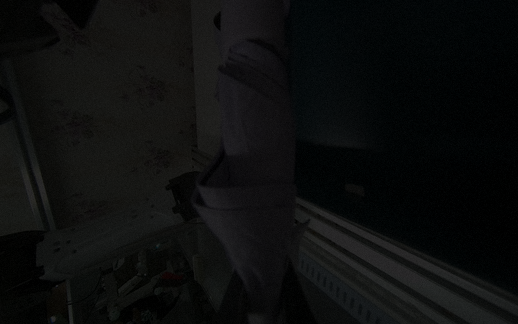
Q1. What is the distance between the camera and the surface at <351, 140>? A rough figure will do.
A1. Roughly 16 cm.

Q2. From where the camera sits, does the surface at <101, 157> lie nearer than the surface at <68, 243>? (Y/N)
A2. N

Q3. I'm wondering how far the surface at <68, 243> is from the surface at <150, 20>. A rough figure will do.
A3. My estimate is 55 cm.

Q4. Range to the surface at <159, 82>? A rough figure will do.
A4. It's roughly 57 cm from the lens.

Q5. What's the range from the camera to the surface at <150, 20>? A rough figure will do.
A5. That's 52 cm.

